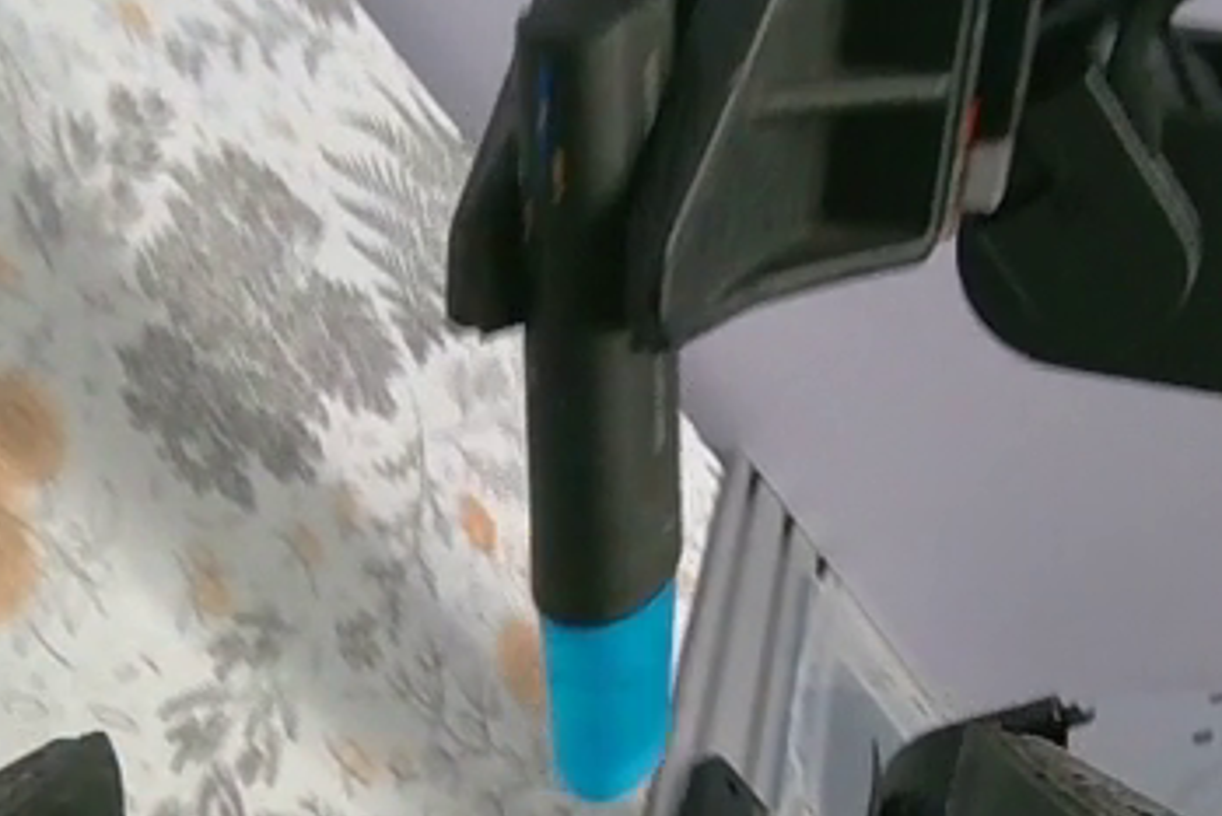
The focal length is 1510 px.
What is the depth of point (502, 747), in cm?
48.5
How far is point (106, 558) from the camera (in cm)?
38.5
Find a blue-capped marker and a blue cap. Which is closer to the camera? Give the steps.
Blue-capped marker: pixel (600, 29), depth: about 15.2 cm
Blue cap: pixel (611, 660), depth: about 19.1 cm
Comparison: 15.2 < 19.1
Answer: blue-capped marker
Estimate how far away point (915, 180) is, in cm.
21.1
